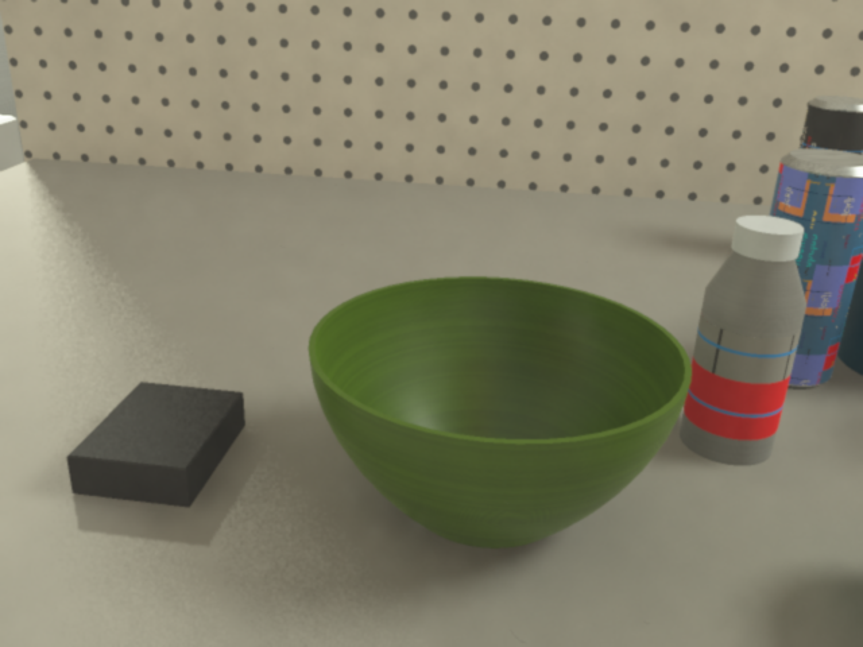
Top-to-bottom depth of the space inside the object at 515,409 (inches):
2.9 in
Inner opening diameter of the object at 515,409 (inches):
6.1 in
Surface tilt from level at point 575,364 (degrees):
63°
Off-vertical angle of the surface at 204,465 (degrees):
0°
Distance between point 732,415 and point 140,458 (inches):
11.0 in
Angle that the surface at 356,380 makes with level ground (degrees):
63°
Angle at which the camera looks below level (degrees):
24°
